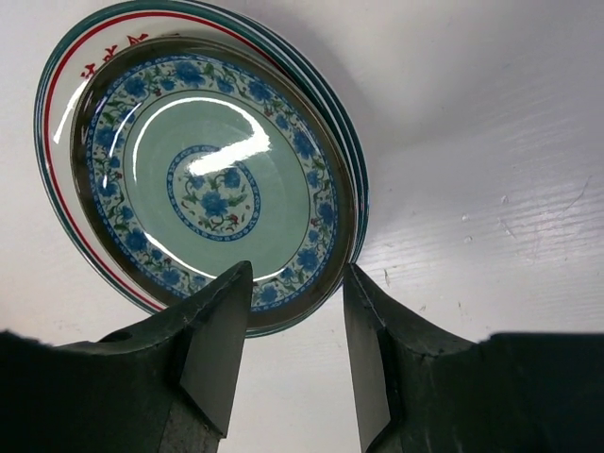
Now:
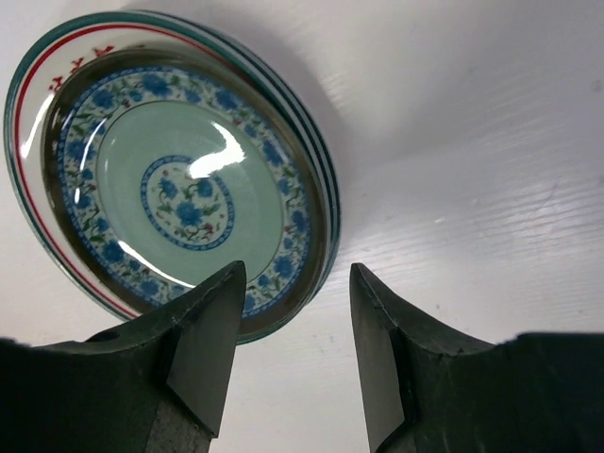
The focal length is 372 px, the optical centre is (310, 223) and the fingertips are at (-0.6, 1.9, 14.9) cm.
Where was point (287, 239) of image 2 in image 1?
[313, 231]
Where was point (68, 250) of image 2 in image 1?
[92, 238]
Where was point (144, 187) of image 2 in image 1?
[171, 176]
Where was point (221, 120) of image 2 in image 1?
[252, 110]
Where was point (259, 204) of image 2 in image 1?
[286, 196]
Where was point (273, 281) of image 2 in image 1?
[296, 274]
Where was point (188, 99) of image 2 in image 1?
[220, 89]
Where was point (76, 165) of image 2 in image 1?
[104, 153]
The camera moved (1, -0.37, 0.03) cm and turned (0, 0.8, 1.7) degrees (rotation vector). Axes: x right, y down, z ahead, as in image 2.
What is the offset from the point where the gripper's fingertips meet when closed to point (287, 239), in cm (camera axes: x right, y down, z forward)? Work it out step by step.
Match in image 1: (313, 231)
Lens distortion: small
Without the rotation = (313, 231) rotated by (0, -0.8, -1.7) degrees = (308, 231)
Disparity in x = 308 - 287 = 21 px
Pixels from centre = 308 - 310 = -2 px
Depth = (focal length * move right - pixels from centre * move ahead) / disparity = (372 * 1 - (-2) * 0.03) / 21 = (372 - (-0.06)) / 21 = 372.06 / 21 = 17.7 cm
Right of the camera = (x - centre x) * depth / focal length = (287 - 310) * 17.7 / 372 = -1.1 cm
Down from the camera = (y - centre y) * depth / focal length = (239 - 223) * 17.7 / 372 = 0.8 cm
Offset = (right, down, depth) - fingertips = (-1.1, 0.8, 17.7) - (-0.6, 1.9, 14.9) = (-0.5, -1.1, 2.8) cm
If I closed now, would that point be between the fingertips? no
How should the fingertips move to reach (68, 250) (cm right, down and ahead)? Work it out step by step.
Match in image 1: (92, 238)
Lens distortion: small
Without the rotation = (92, 238) rotated by (0, -0.8, -1.7) degrees = (86, 245)
Disparity in x = 86 - 68 = 18 px
Pixels from centre = 86 - 310 = -224 px
Depth = (focal length * move right - pixels from centre * move ahead) / disparity = (372 * 1 - (-224) * 0.03) / 18 = (372 - (-6.72)) / 18 = 378.72 / 18 = 21.0 cm
Right of the camera ~ -13.8 cm
Down from the camera ~ 1.5 cm
Offset = (right, down, depth) - fingertips = (-13.8, 1.5, 21.0) - (-0.6, 1.9, 14.9) = (-13.2, -0.4, 6.1) cm
If I closed now, would that point be between the fingertips? no
